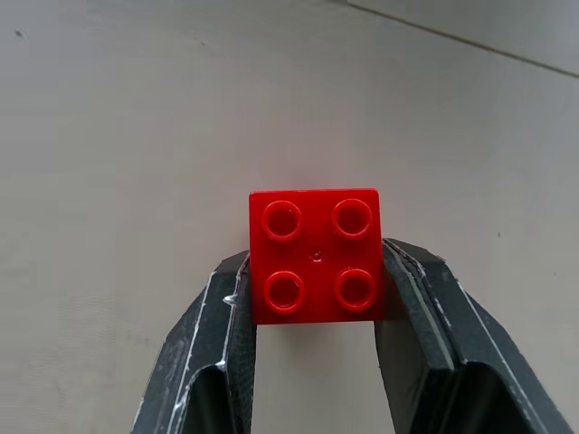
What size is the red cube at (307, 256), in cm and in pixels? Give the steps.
Physical span ~ 3.1 cm
Edge pixels: (249, 258), (382, 254)
Span in the image = sqrt((382 - 249)**2 + (258 - 254)**2) = 133 px
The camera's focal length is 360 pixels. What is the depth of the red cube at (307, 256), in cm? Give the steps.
Distance from the camera = focal length * physical span / span in the image = 360 * 3.1 / 133 = 8.4 cm
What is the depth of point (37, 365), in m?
0.104
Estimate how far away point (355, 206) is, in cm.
8.2
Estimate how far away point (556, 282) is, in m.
0.125
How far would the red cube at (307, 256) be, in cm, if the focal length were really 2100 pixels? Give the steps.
Distance from the camera = focal length * physical span / span in the image = 2100 * 3.1 / 133 = 48.9 cm
